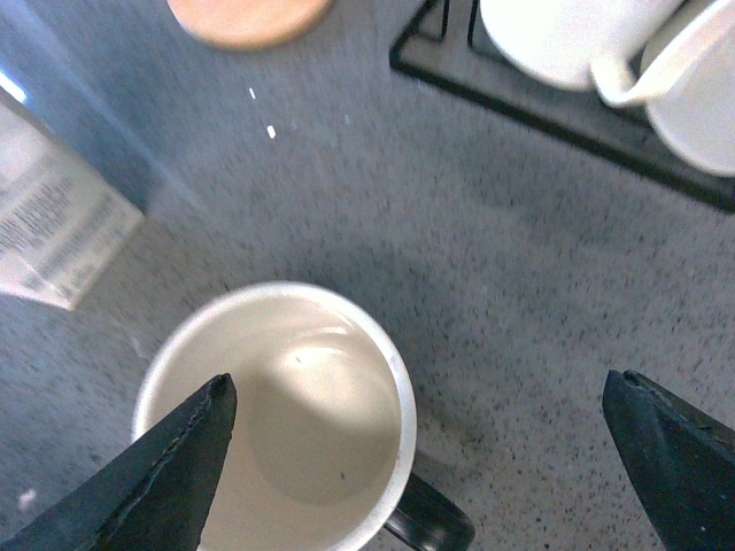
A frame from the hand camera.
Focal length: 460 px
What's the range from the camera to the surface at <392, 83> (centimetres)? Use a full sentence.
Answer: Measured from the camera, the surface at <392, 83> is 30.2 centimetres away.
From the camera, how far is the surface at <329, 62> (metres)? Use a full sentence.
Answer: Along the camera's viewing axis, the surface at <329, 62> is 0.315 metres out.
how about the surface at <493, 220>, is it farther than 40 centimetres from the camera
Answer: Nope.
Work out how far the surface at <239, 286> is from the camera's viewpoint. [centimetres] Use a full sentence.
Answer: The surface at <239, 286> has a depth from the camera of 26.4 centimetres.
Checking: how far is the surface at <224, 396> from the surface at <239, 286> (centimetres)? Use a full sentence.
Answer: Taking depth into account, the surface at <224, 396> and the surface at <239, 286> are 17.2 centimetres apart.
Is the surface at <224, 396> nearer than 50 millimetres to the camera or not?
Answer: Nope.
